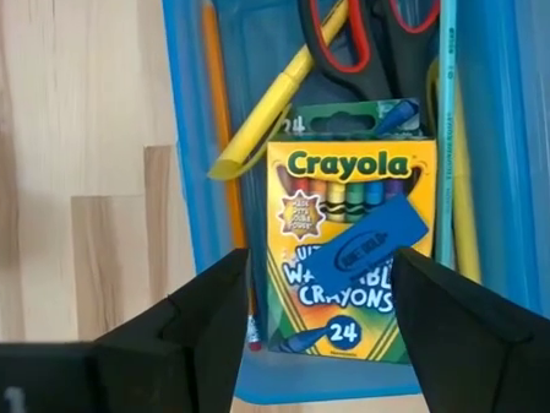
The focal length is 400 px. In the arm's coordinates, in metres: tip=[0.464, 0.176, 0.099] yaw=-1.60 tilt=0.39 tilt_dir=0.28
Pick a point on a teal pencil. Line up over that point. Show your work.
Teal pencil: at (448, 97)
Going straight down, the gripper lands at: (327, 240)
Offset right in the picture ≈ 0.055 m
Offset up in the picture ≈ 0.066 m
Picture right, in the arm's axes = (cos(yaw), sin(yaw)) = (cos(-1.60), sin(-1.60)) = (-0.029, -1.000)
Picture up, in the arm's axes = (-sin(yaw), cos(yaw)) = (1.000, -0.029)
Move = offset right · picture right + offset up · picture up = 0.055 · (-0.029, -1.000) + 0.066 · (1.000, -0.029) = (0.064, -0.057) m
New position = tip + move = (0.464, 0.176) + (0.064, -0.057) = (0.528, 0.119) m
Distance to move = √(0.064² + (-0.057)²) = 0.086 m
Lined up before moving (within 0.02 m)? 0.086 ≥ 0.02, so no
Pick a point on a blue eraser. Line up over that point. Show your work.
Blue eraser: at (371, 246)
Going straight down, the gripper lands at: (327, 240)
Offset right in the picture ≈ 0.018 m
Offset up in the picture ≈ -0.001 m
Picture right, in the arm's axes = (cos(yaw), sin(yaw)) = (cos(-1.60), sin(-1.60)) = (-0.029, -1.000)
Picture up, in the arm's axes = (-sin(yaw), cos(yaw)) = (1.000, -0.029)
Move = offset right · picture right + offset up · picture up = 0.018 · (-0.029, -1.000) + (-0.001) · (1.000, -0.029) = (-0.002, -0.018) m
New position = tip + move = (0.464, 0.176) + (-0.002, -0.018) = (0.462, 0.158) m
Distance to move = √((-0.002)² + (-0.018)²) = 0.018 m
Lined up before moving (within 0.02 m)? 0.018 < 0.02, so yes
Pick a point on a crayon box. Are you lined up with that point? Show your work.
Crayon box: at (348, 169)
Going straight down, the gripper lands at: (327, 240)
Offset right in the picture ≈ 0.009 m
Offset up in the picture ≈ 0.030 m
Picture right, in the arm's axes = (cos(yaw), sin(yaw)) = (cos(-1.60), sin(-1.60)) = (-0.029, -1.000)
Picture up, in the arm's axes = (-sin(yaw), cos(yaw)) = (1.000, -0.029)
Move = offset right · picture right + offset up · picture up = 0.009 · (-0.029, -1.000) + 0.030 · (1.000, -0.029) = (0.030, -0.010) m
New position = tip + move = (0.464, 0.176) + (0.030, -0.010) = (0.494, 0.166) m
Distance to move = √(0.030² + (-0.010)²) = 0.032 m
Lined up (within 0.02 m)? 0.032 ≥ 0.02, so no
